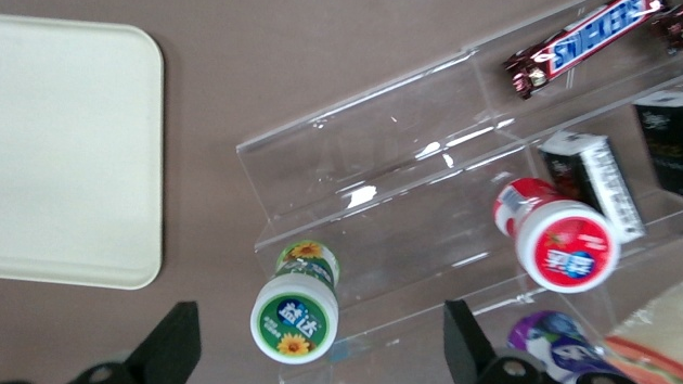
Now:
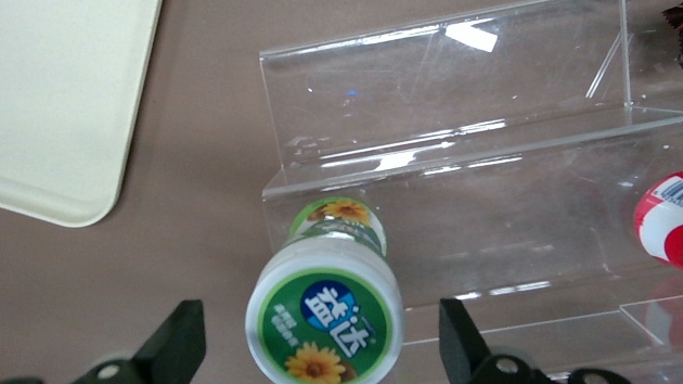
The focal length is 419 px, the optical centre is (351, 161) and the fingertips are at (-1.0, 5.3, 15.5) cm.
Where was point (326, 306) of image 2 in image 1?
[290, 312]
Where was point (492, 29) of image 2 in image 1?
[390, 97]
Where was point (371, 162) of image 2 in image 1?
[325, 206]
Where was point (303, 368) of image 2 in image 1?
[286, 348]
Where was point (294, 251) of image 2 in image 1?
[269, 286]
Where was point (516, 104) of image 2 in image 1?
[418, 145]
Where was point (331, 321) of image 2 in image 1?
[295, 320]
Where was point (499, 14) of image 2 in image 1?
[393, 85]
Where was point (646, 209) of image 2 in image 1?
[495, 210]
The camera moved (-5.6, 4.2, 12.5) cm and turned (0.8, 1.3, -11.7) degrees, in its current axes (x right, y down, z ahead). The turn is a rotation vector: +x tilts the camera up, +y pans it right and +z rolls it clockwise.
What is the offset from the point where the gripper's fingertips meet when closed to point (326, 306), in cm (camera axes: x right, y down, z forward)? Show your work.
Match in image 1: (290, 312)
Lens distortion: small
Without the rotation = (290, 312) rotated by (-0.8, -1.3, 11.7) degrees = (250, 303)
Parallax in x = 250 - 326 = -76 px
Pixels from centre = 250 - 351 = -101 px
Depth = (focal length × move right - pixels from centre × move ahead) / parallax = (419 × (-5.6) - (-101) × 12.5) / (-76) = (-2346.4 - (-1262.5)) / (-76) = -1083.9 / (-76) = 14.3 cm
Right of the camera = (x - centre x) × depth / focal length = (326 - 351) × 14.3 / 419 = -0.9 cm
Down from the camera = (y - centre y) × depth / focal length = (306 - 161) × 14.3 / 419 = 4.9 cm
Offset = (right, down, depth) - fingertips = (-0.9, 4.9, 14.3) - (-1.0, 5.3, 15.5) = (0.1, -0.4, -1.2) cm
Between the fingers? yes
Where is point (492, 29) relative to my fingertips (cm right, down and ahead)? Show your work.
Match in image 1: (390, 97)
Lens distortion: small
Without the rotation = (390, 97) rotated by (-0.8, -1.3, 11.7) degrees = (392, 111)
Parallax in x = 392 - 492 = -100 px
Pixels from centre = 392 - 351 = 41 px
Depth = (focal length × move right - pixels from centre × move ahead) / parallax = (419 × (-5.6) - 41 × 12.5) / (-100) = (-2346.4 - 512.5) / (-100) = -2858.9 / (-100) = 28.6 cm
Right of the camera = (x - centre x) × depth / focal length = (492 - 351) × 28.6 / 419 = 9.6 cm
Down from the camera = (y - centre y) × depth / focal length = (29 - 161) × 28.6 / 419 = -9.0 cm
Offset = (right, down, depth) - fingertips = (9.6, -9.0, 28.6) - (-1.0, 5.3, 15.5) = (10.6, -14.3, 13.1) cm
Between the fingers? no
